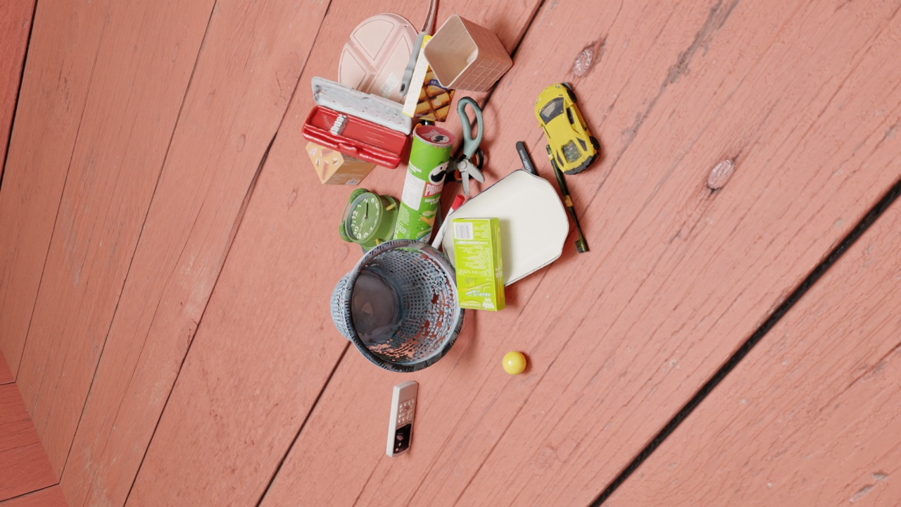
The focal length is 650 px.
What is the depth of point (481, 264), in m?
1.083
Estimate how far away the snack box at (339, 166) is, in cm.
130.3
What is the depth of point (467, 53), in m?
1.029
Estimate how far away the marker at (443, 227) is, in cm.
117.8
